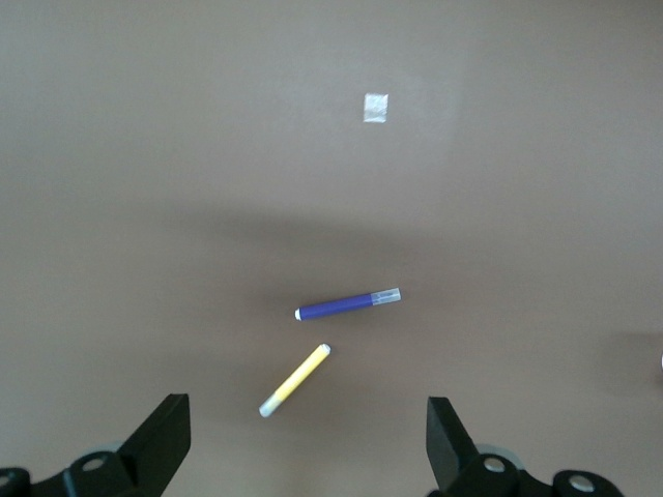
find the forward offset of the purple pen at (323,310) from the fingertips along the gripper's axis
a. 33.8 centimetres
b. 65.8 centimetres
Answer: a
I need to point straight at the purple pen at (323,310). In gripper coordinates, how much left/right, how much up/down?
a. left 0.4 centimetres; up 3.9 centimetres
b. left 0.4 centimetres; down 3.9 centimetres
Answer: b
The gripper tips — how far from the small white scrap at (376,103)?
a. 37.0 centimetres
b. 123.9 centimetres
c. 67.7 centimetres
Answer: a
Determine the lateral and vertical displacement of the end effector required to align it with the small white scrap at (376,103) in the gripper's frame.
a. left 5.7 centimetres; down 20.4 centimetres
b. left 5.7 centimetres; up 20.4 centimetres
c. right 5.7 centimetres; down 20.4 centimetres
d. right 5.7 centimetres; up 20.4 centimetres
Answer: d
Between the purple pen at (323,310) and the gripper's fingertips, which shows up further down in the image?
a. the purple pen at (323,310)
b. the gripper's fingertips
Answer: b
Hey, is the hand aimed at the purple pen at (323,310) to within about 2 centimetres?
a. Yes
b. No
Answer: b
